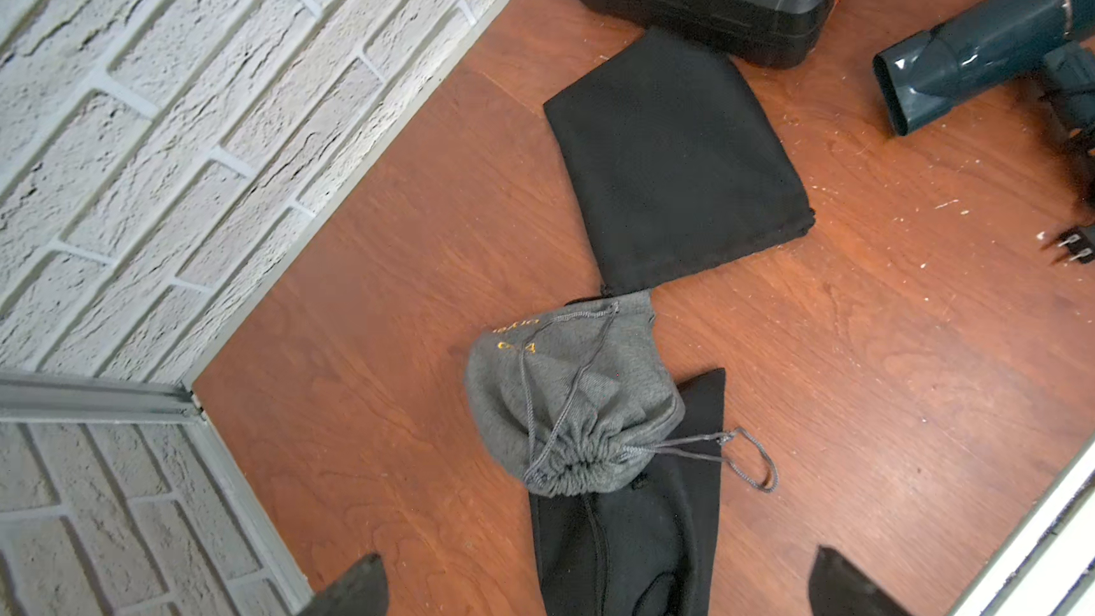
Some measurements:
**in the photo, does the grey pouch @ (569,391) have to go down or up to get to the stuffed black pouch @ (622,563)?**
down

**Suppose the fingers open to 7 cm. Is the grey pouch @ (569,391) too wide to slip between them? (Y/N)**
Y

